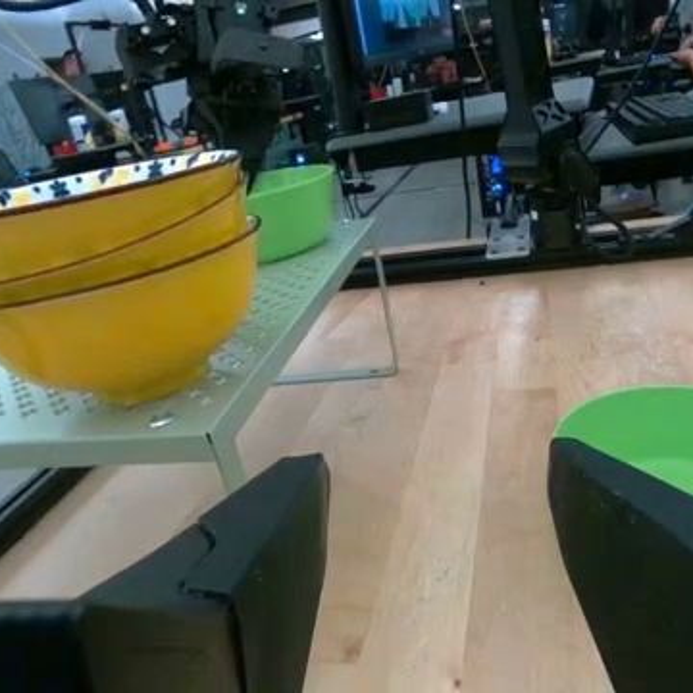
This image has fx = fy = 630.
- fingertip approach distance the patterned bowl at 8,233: 3 in.
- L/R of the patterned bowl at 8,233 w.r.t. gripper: Left.
